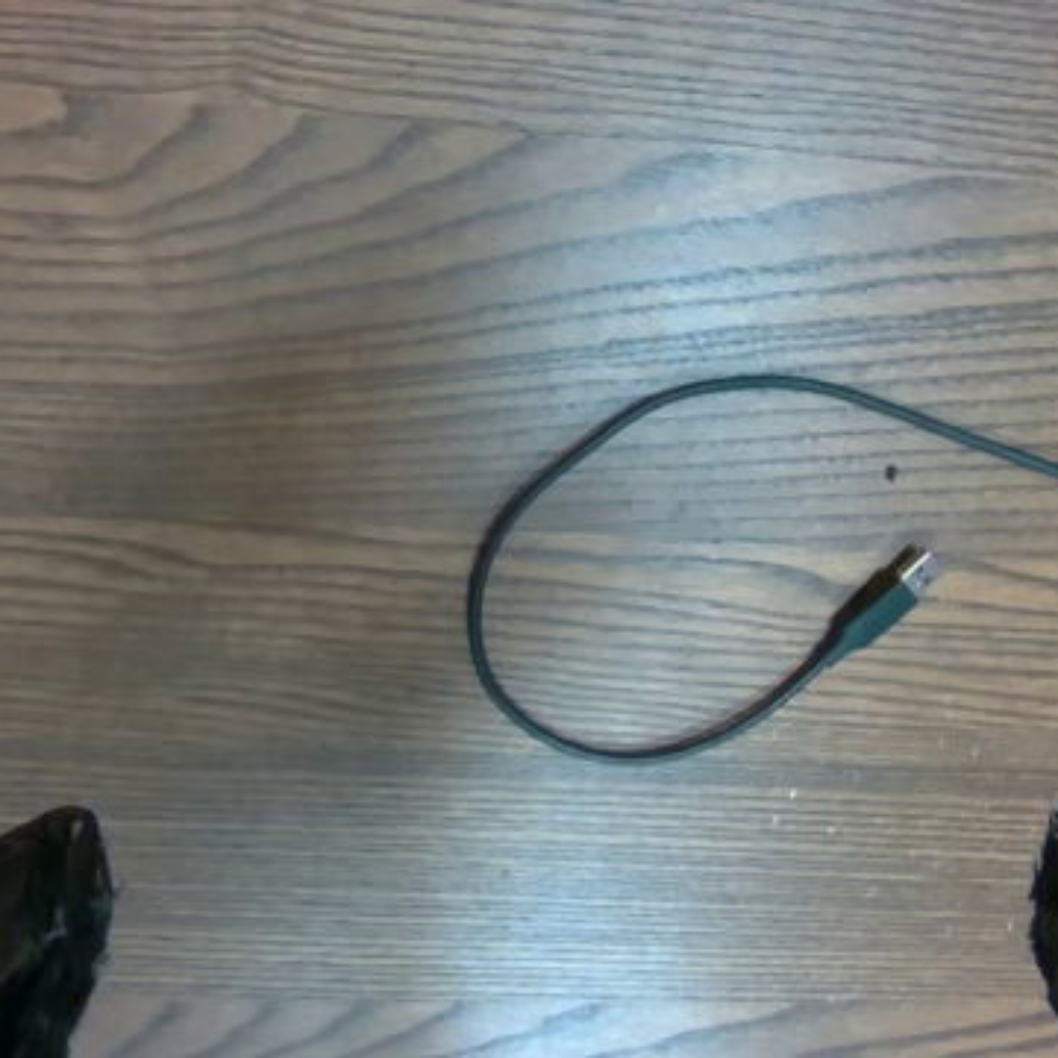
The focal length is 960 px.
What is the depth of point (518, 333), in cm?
29.1
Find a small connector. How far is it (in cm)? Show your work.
Location: (889, 598)
Edges: (824, 650), (934, 556)
Size in pixels = √((934 − 824)² + (650 − 556)²) = 145 px
Real size ≈ 4.7 cm
Depth = focal length × real size / size in pixels = 960 × 4.7 / 145 = 31.1 cm
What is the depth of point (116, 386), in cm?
28.3
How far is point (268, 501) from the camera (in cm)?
29.2
